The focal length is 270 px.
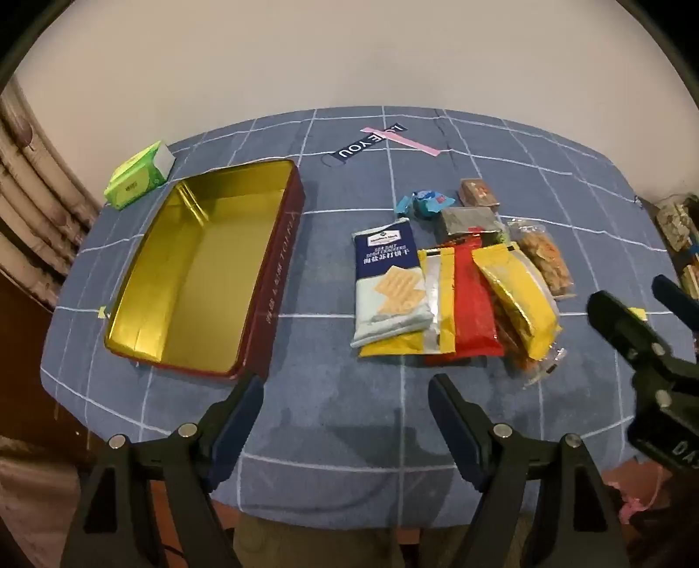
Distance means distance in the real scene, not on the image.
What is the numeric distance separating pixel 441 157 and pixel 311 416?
35.2cm

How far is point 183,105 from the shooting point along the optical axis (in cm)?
38.1

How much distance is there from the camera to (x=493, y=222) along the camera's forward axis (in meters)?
0.23

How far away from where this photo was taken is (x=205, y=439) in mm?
66

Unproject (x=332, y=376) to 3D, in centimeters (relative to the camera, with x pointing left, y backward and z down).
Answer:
(1.0, -20.5, 5.9)

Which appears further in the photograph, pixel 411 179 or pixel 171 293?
pixel 411 179

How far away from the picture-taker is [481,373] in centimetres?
19.1

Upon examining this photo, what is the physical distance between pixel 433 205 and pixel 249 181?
0.716 feet

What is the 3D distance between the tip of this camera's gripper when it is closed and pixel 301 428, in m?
0.09

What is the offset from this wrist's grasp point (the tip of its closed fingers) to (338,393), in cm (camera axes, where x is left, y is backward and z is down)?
(0.5, -6.8, 3.6)

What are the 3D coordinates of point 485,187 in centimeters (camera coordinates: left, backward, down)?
(-16.1, -25.7, -13.0)

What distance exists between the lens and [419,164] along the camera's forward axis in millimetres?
311

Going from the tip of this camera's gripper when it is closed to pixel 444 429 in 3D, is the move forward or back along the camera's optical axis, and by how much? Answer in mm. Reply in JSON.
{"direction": "back", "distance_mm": 41}

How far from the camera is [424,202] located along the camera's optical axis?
0.790 ft

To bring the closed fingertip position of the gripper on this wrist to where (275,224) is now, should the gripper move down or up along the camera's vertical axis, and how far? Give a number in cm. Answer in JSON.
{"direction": "up", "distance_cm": 9.9}

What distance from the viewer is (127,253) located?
0.989ft

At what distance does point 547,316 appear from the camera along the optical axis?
0.558 feet

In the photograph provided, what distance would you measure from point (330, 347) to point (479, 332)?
0.12 metres

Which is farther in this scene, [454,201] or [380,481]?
[454,201]

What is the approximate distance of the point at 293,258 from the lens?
26.1 cm

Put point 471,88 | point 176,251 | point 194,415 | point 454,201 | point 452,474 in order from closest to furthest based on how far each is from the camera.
point 452,474 → point 194,415 → point 454,201 → point 176,251 → point 471,88

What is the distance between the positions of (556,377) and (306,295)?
9.63 inches

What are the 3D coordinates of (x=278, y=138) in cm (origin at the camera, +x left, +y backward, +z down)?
(11.1, -37.8, -27.1)

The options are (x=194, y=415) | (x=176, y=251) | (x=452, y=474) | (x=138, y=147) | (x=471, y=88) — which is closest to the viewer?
(x=452, y=474)

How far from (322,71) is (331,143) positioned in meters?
0.18

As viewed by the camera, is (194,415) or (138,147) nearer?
(194,415)

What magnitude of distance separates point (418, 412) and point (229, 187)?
32.9 centimetres
